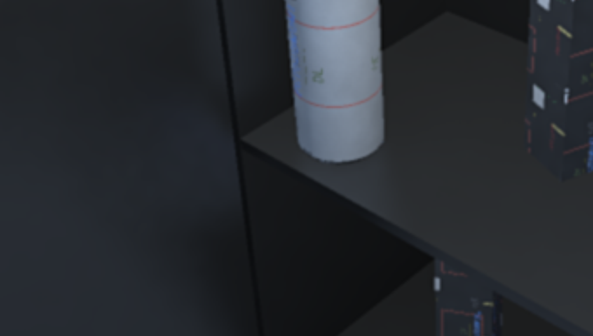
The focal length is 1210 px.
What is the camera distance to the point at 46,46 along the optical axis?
25.57 inches

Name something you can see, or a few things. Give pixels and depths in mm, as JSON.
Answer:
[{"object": "can", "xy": [335, 44], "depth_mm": 676}]

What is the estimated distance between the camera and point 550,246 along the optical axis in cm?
65.9

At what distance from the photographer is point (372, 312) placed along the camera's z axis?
953 mm

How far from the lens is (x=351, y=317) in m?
0.940

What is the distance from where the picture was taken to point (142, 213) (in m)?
0.747
